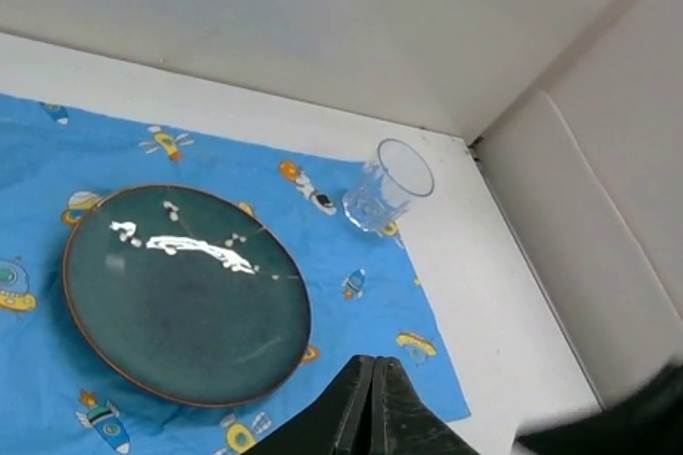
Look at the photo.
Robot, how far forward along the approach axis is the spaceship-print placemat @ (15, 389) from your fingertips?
11.8 cm in the pointing direction.

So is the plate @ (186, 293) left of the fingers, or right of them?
Left.

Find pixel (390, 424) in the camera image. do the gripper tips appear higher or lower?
In the camera image, the gripper tips appear higher than pixel (390, 424).

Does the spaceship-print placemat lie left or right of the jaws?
Left!

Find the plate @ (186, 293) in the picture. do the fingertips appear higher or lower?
The fingertips are lower in the picture.

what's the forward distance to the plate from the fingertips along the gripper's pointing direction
It's 24.2 cm.

